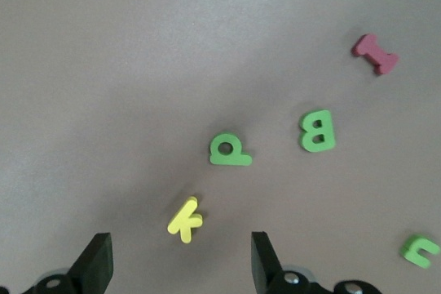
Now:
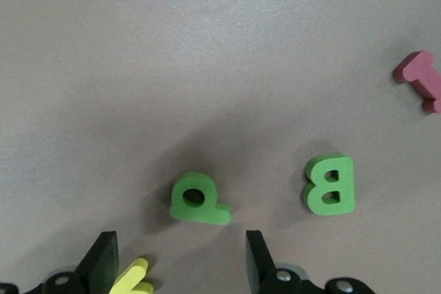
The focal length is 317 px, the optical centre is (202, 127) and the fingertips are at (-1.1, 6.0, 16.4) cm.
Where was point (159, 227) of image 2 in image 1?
[203, 172]
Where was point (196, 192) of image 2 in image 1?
[227, 144]
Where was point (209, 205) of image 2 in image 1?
[236, 152]
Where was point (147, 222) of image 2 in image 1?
[194, 170]
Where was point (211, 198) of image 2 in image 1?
[237, 147]
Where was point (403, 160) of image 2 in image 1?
[365, 109]
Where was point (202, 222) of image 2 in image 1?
[233, 164]
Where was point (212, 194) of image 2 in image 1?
[238, 145]
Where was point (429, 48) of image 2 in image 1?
[373, 31]
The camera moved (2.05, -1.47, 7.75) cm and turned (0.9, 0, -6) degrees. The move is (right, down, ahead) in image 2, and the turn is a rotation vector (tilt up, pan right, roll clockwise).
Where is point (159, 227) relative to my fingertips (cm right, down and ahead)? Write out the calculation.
Match in image 1: (203, 172)
Lens distortion: small
Corrected for the turn = (203, 172) rotated by (-0.9, 0, 6) degrees = (198, 177)
Parallax in y = 177 - 227 = -50 px
Pixels from centre = 177 - 127 = 50 px
Depth = (focal length * move down - pixels from centre * move ahead) / parallax = (317 * (-1.47) - 50 * 7.75) / (-50) = (-465.99 - 387.5) / (-50) = -853.49 / (-50) = 17.1 cm
Right of the camera = (x - centre x) * depth / focal length = (159 - 202) * 17.1 / 317 = -2.3 cm
Down from the camera = (y - centre y) * depth / focal length = (227 - 127) * 17.1 / 317 = 5.4 cm
Offset = (right, down, depth) - fingertips = (-2.3, 5.4, 17.1) - (-1.1, 6.0, 16.4) = (-1.2, -0.6, 0.7) cm
Between the fingers? maybe
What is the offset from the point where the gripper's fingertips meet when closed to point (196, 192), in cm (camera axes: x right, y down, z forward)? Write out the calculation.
Match in image 1: (227, 144)
Lens distortion: small
Corrected for the turn = (227, 144) rotated by (-0.9, 0, 6) degrees = (225, 152)
Parallax in y = 152 - 192 = -40 px
Pixels from centre = 152 - 127 = 25 px
Depth = (focal length * move down - pixels from centre * move ahead) / parallax = (317 * (-1.47) - 25 * 7.75) / (-40) = (-465.99 - 193.75) / (-40) = -659.74 / (-40) = 16.5 cm
Right of the camera = (x - centre x) * depth / focal length = (196 - 202) * 16.5 / 317 = -0.3 cm
Down from the camera = (y - centre y) * depth / focal length = (192 - 127) * 16.5 / 317 = 3.4 cm
Offset = (right, down, depth) - fingertips = (-0.3, 3.4, 16.5) - (-1.1, 6.0, 16.4) = (0.8, -2.6, 0.1) cm
Between the fingers? no
